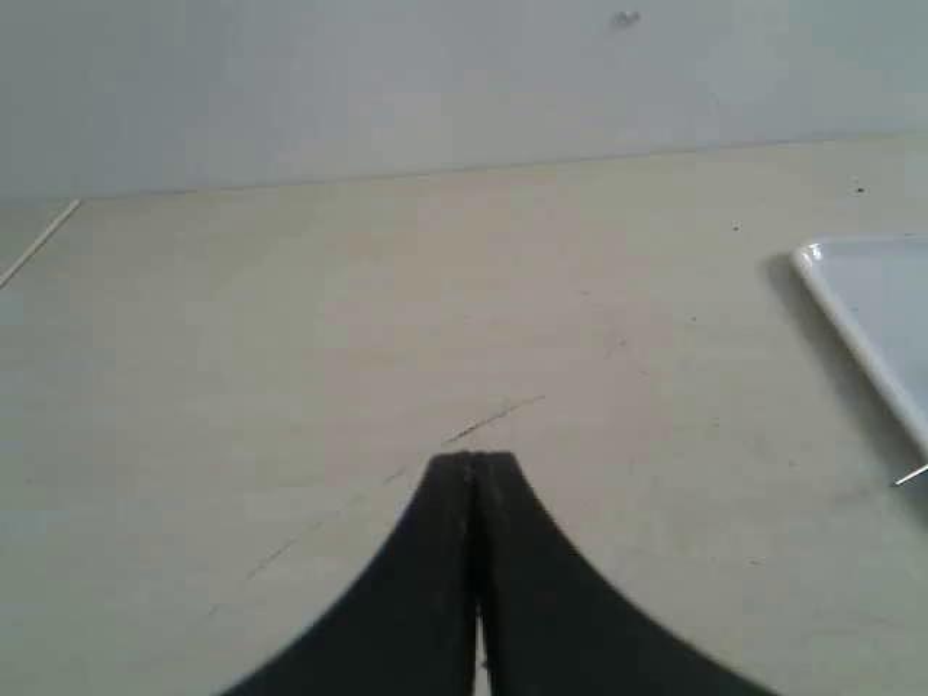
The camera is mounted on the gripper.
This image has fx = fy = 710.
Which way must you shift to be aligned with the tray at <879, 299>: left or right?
right
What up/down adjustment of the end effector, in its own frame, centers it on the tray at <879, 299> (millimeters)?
down 75 mm
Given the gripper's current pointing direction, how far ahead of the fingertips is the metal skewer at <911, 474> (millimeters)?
186 mm
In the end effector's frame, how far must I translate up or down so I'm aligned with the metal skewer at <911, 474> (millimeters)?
down 114 mm
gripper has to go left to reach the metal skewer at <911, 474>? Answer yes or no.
no
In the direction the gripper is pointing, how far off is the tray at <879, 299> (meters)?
0.321 m
